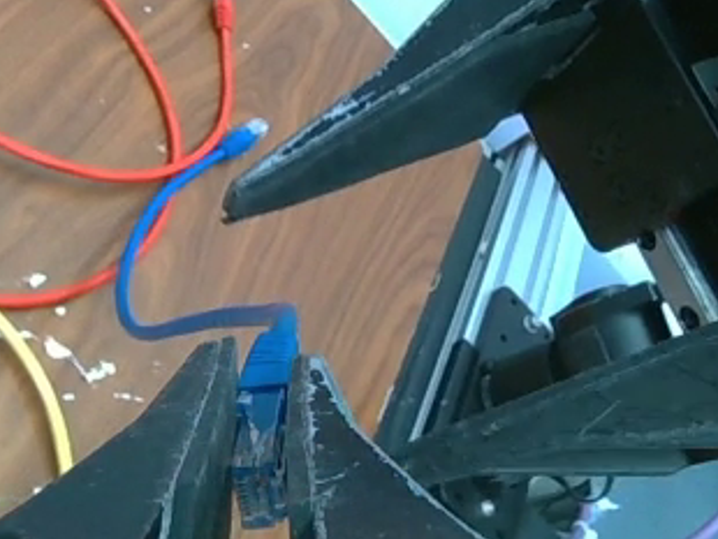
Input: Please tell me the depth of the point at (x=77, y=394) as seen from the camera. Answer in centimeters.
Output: Roughly 41.7 centimetres.
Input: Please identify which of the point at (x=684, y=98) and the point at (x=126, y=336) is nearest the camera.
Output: That's the point at (x=684, y=98).
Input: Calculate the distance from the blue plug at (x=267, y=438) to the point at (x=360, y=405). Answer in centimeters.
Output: 3.2 centimetres
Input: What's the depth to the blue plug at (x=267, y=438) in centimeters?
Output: Its depth is about 14.0 centimetres.
